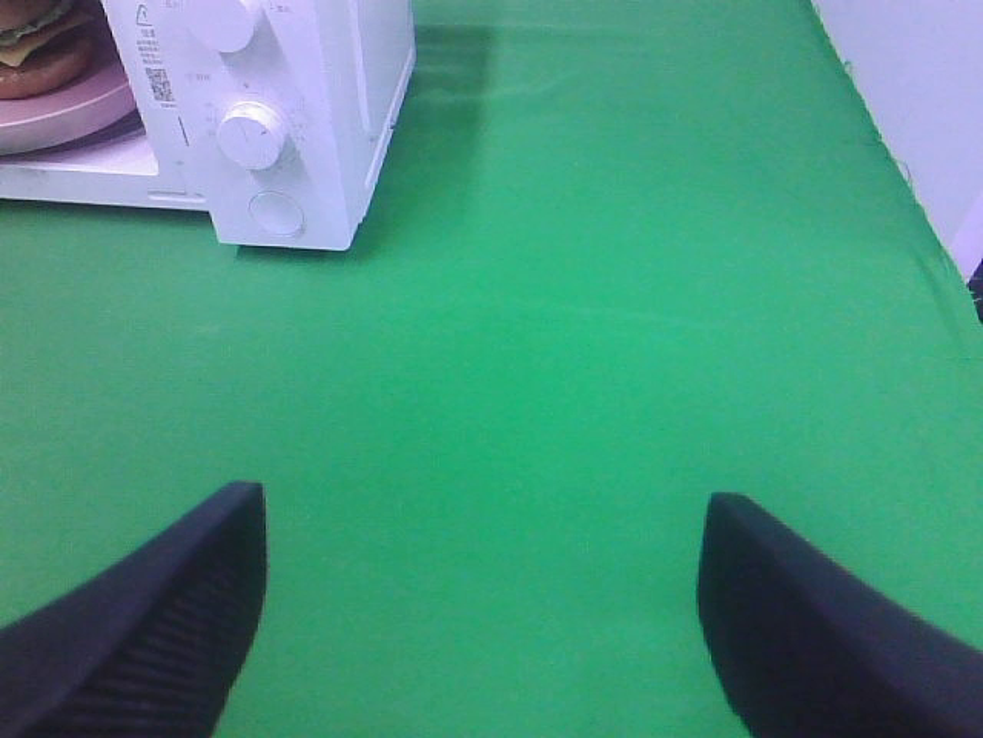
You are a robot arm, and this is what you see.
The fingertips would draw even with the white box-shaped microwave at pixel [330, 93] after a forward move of 38.1 cm.
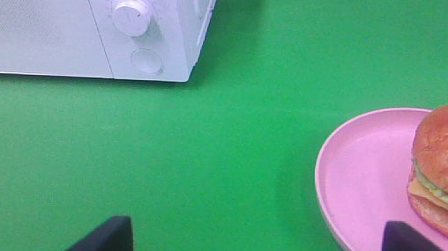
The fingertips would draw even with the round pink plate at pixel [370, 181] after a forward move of 28.7 cm.
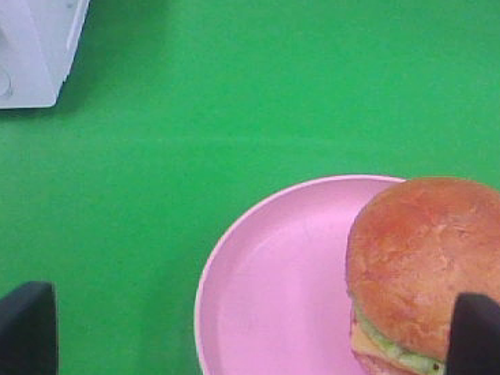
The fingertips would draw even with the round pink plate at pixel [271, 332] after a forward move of 23.0 cm.
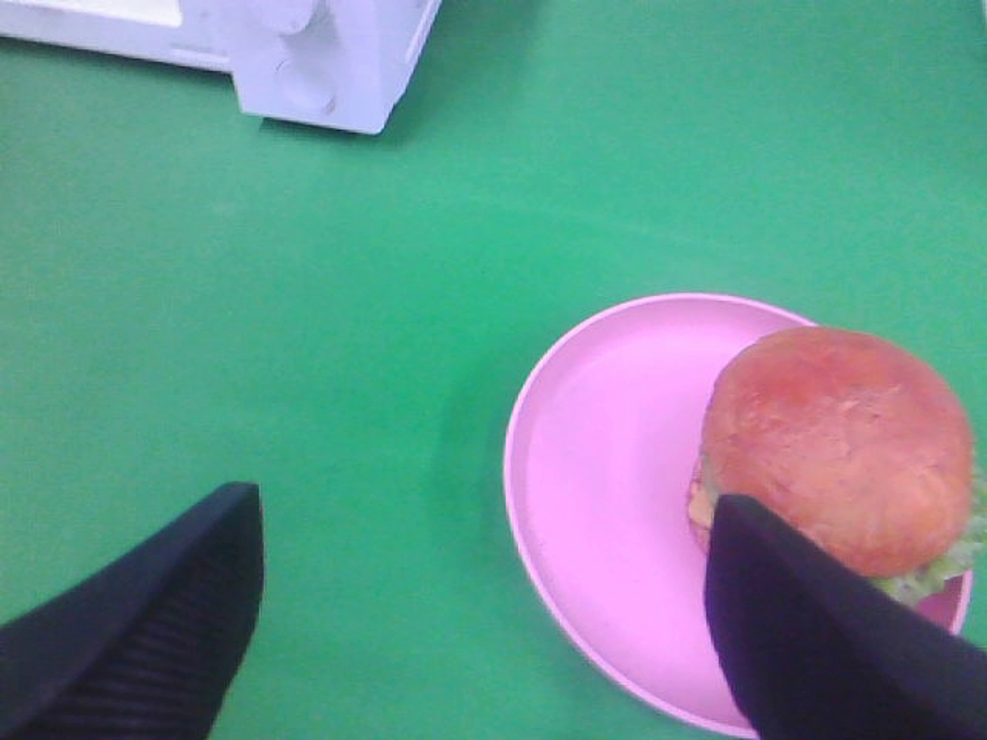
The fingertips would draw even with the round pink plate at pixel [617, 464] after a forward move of 22.4 cm.
